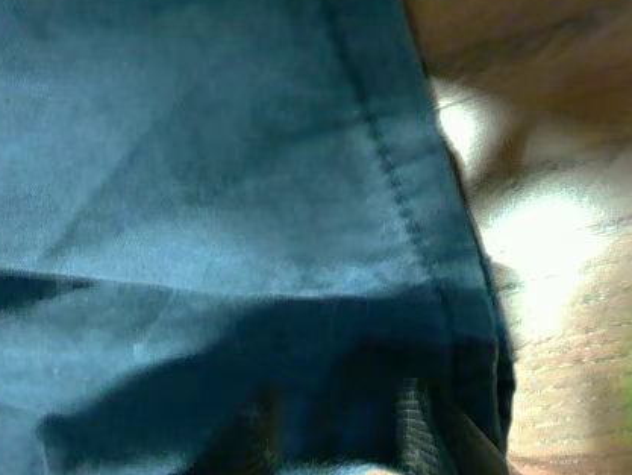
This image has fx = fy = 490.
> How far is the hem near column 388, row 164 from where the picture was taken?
roughly 0.09 meters
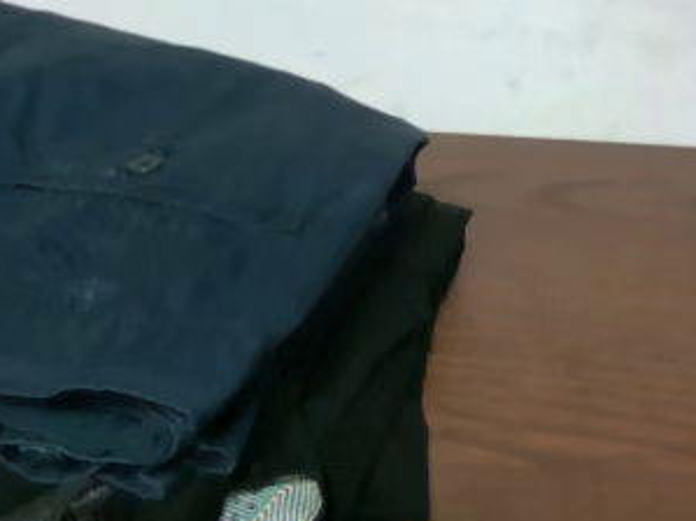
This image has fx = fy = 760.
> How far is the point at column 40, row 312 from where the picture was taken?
roughly 0.26 meters
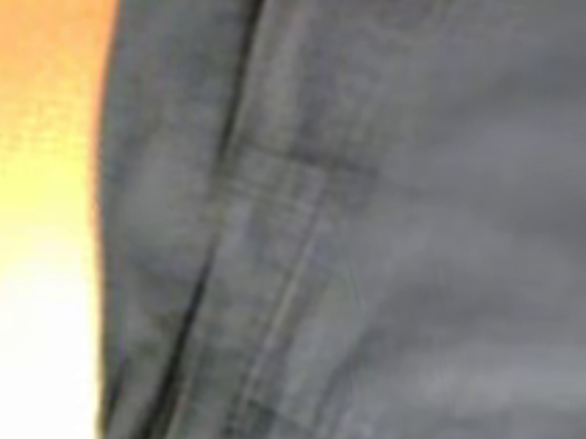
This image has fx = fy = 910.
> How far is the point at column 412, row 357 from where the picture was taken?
roughly 0.25 meters
